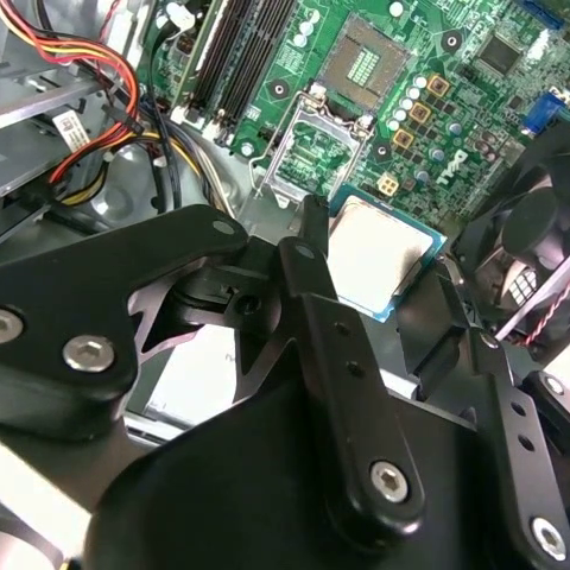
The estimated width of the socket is 4 cm.
